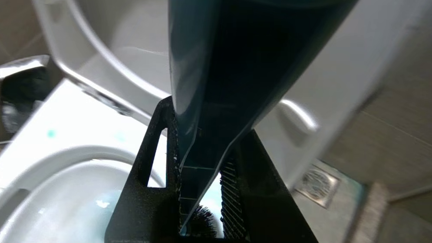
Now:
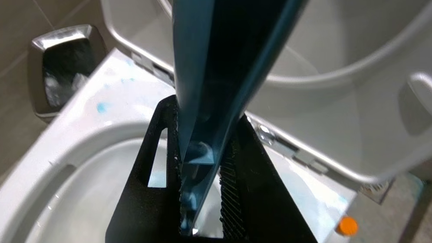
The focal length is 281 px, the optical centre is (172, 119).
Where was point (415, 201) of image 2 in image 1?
[355, 203]
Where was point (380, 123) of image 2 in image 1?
[275, 138]
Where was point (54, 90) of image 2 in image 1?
[13, 117]
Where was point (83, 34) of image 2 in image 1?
[40, 63]
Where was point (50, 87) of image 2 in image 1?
[8, 115]
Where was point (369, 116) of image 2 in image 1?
[266, 132]
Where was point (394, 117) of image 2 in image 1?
[282, 133]
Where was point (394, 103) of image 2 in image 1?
[278, 122]
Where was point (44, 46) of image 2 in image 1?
[1, 75]
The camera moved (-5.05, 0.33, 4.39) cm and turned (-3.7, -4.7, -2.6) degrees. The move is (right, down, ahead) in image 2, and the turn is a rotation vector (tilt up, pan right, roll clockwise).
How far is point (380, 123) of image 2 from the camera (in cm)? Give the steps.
Same point in image 1: (275, 138)
Lens distortion: small
With the camera's turn undone = (275, 138) rotated by (3.7, 4.7, 2.6) degrees = (301, 125)
Disparity in x = 301 - 380 = -79 px
Pixels from centre = 301 - 172 = 129 px
Depth = (focal length × move right - pixels from centre × move ahead) / disparity = (281 × (-5.05) - 129 × 4.39) / (-79) = (-1419.05 - 566.31) / (-79) = -1985.36 / (-79) = 25.1 cm
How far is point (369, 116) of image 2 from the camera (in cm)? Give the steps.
Same point in image 1: (266, 132)
Lens distortion: small
With the camera's turn undone = (266, 132) rotated by (3.7, 4.7, 2.6) degrees = (292, 119)
Disparity in x = 292 - 369 = -77 px
Pixels from centre = 292 - 172 = 120 px
Depth = (focal length × move right - pixels from centre × move ahead) / disparity = (281 × (-5.05) - 120 × 4.39) / (-77) = (-1419.05 - 526.8) / (-77) = -1945.85 / (-77) = 25.3 cm
